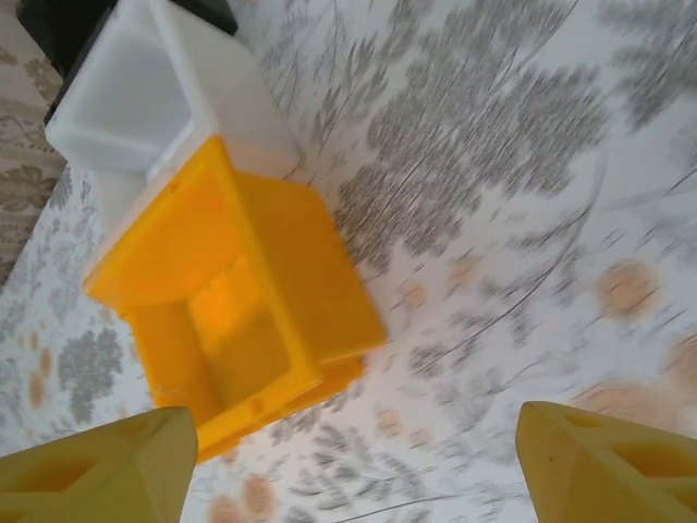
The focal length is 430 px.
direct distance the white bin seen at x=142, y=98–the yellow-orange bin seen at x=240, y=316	16 cm.
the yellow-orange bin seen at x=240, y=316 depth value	29 cm.
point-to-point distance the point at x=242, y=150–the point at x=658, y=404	21 cm.
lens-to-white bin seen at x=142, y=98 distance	29 cm.
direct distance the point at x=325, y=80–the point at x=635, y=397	23 cm.
